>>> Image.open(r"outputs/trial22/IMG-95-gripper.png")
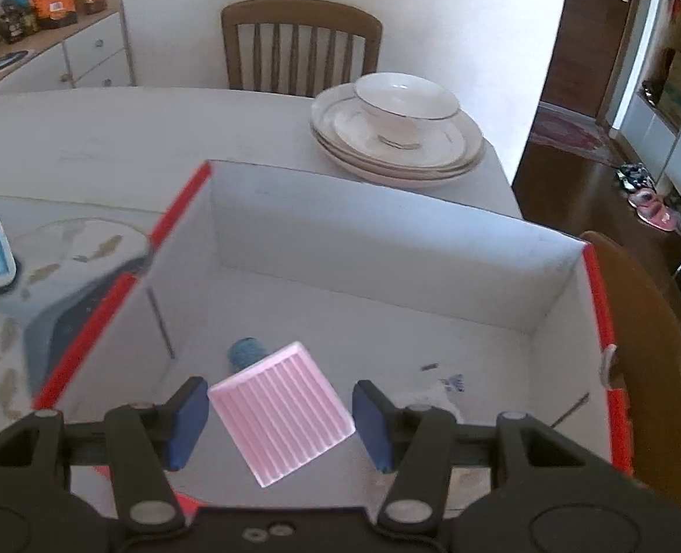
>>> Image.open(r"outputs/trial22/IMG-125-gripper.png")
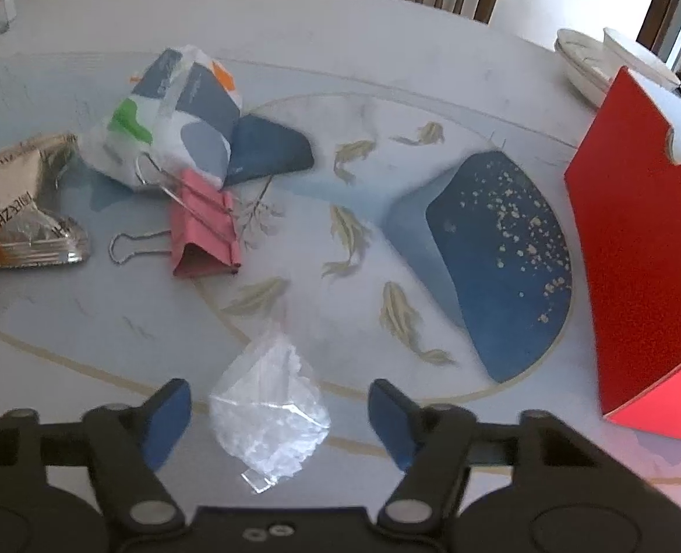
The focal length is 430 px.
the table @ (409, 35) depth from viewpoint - 43.9 cm.
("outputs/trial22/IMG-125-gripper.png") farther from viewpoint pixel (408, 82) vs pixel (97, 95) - Pixel (408, 82).
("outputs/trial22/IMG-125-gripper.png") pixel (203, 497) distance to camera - 14.3 cm.
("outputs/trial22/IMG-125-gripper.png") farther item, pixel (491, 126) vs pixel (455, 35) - Pixel (455, 35).
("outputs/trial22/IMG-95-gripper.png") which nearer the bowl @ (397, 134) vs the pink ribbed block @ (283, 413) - The pink ribbed block.
